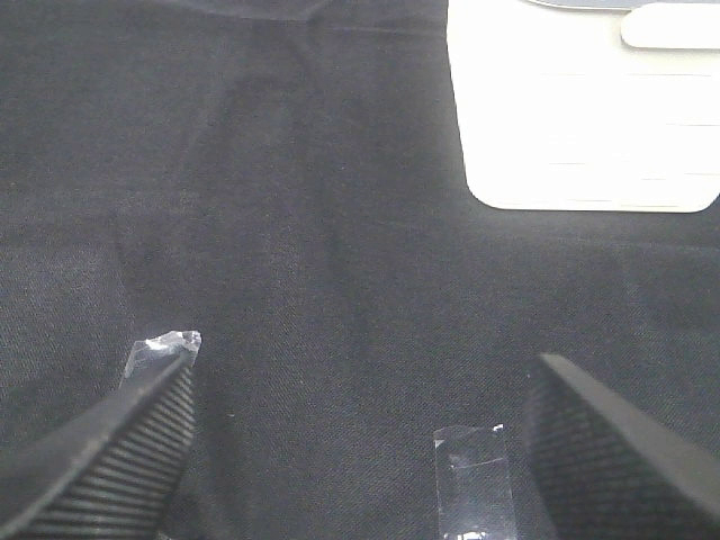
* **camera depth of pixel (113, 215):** 18.6 in
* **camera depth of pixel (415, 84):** 23.6 in
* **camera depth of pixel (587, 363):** 15.8 in
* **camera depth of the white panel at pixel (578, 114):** 16.9 in
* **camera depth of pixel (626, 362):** 15.8 in
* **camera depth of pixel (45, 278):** 17.0 in
